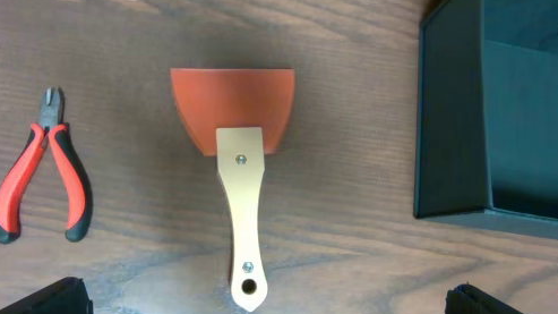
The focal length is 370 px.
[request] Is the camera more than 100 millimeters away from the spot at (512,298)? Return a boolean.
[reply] True
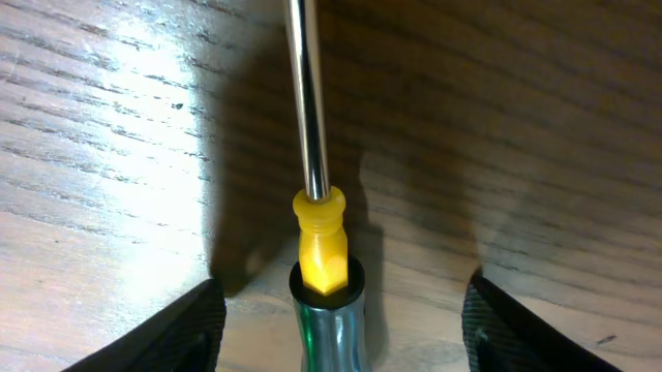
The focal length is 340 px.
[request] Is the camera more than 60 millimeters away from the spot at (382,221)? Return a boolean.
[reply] True
